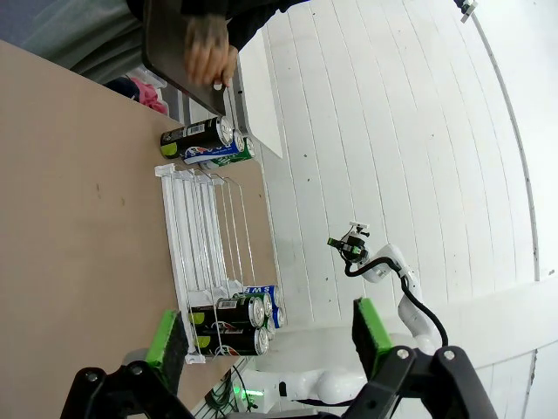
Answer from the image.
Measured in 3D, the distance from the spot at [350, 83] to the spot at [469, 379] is 2310 mm.
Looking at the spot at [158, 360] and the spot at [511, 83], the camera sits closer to the spot at [158, 360].
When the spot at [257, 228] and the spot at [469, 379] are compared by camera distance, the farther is the spot at [257, 228].
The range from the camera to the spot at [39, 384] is 241 mm.
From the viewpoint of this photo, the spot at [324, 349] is 2069 mm away.
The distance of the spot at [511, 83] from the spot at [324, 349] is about 2451 mm.
